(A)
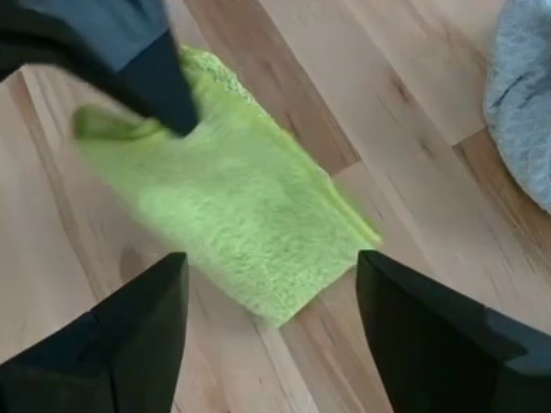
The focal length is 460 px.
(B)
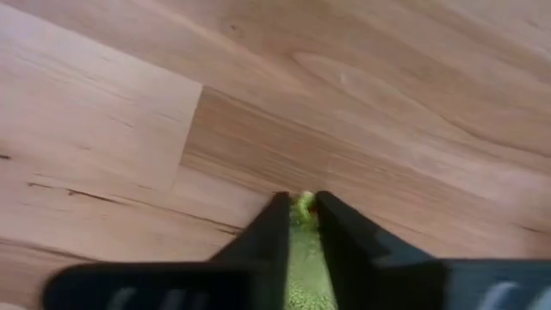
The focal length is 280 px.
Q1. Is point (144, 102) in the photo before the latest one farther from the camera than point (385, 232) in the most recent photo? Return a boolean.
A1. True

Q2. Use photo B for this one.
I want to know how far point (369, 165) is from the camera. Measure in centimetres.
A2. 9.8 cm

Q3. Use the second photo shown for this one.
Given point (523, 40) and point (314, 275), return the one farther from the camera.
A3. Point (314, 275)

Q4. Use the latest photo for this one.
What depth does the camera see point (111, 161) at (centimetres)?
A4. 9.2 cm

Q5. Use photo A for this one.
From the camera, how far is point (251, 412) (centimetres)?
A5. 25.1 cm

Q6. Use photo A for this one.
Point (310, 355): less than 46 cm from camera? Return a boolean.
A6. True

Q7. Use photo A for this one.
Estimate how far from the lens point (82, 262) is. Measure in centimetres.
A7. 28.7 cm

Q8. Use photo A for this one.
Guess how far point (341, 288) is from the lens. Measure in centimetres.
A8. 25.7 cm

